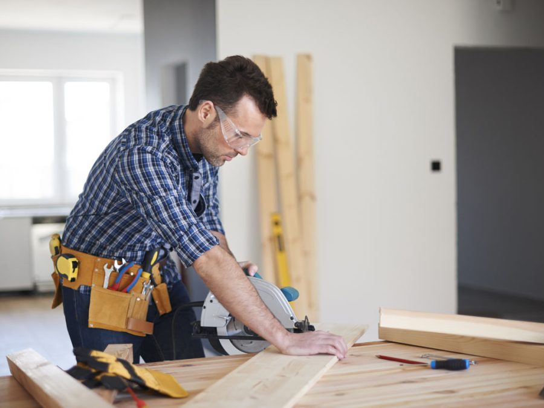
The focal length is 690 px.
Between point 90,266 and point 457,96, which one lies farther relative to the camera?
point 457,96

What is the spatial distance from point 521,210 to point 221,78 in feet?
17.6

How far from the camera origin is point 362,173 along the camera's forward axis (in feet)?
15.1

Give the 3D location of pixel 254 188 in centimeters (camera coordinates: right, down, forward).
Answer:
(-11, -10, 438)

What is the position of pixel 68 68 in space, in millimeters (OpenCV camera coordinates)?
(-2306, -1542, 7797)

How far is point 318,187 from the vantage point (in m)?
4.51

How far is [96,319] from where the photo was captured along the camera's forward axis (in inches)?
81.3

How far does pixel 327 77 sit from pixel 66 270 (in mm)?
2782

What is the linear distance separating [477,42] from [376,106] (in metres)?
0.92

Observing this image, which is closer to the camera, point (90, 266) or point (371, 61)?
point (90, 266)

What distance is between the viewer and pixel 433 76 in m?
4.74

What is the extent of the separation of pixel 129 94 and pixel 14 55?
1.31 meters

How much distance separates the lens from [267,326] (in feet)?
5.55

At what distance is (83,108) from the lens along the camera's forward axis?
26.2 ft

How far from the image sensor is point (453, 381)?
5.00ft

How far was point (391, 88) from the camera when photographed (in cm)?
464

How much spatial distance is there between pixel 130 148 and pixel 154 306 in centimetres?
61

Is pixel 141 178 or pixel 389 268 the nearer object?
pixel 141 178

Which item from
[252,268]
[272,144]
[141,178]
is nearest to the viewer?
[141,178]

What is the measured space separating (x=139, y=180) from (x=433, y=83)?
11.1 feet

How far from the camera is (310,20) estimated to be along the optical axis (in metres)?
4.44

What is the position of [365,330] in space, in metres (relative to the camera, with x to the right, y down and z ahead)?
(0.27, 0.37, 1.99)

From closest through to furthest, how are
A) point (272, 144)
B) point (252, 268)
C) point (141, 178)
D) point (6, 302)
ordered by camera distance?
point (141, 178), point (252, 268), point (272, 144), point (6, 302)
